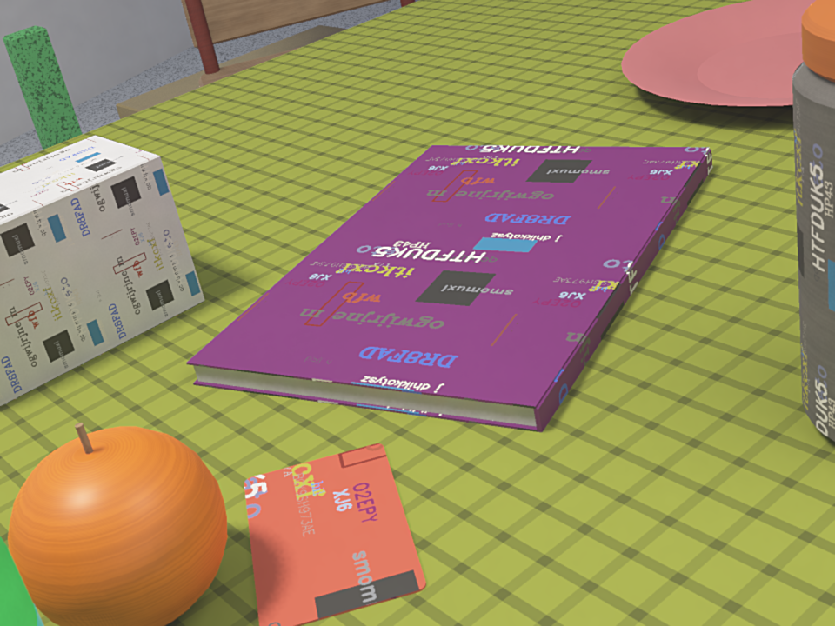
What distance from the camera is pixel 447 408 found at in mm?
444

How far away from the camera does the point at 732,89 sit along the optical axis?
2.260 feet

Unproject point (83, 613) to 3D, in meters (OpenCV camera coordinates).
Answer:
(-0.099, 0.089, 0.340)

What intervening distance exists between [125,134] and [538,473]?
55.1 centimetres

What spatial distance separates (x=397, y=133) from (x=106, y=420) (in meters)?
0.32

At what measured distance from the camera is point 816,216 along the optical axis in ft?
1.14

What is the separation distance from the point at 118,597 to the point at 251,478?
0.10 meters

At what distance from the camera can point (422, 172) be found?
643 mm

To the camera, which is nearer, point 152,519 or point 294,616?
point 152,519

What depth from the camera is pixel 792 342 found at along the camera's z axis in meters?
0.45

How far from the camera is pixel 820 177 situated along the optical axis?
34.0 cm

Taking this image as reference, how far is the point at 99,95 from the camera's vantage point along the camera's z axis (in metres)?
3.89

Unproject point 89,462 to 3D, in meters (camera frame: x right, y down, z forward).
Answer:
(-0.099, 0.045, 0.348)

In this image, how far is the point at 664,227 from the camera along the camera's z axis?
53.9 centimetres

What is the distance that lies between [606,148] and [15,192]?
30.5 centimetres

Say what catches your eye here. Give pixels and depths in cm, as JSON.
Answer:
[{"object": "card", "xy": [329, 538], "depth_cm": 39.3}]

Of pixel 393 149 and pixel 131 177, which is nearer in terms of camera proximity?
pixel 131 177

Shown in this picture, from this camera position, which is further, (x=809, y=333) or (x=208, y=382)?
(x=208, y=382)
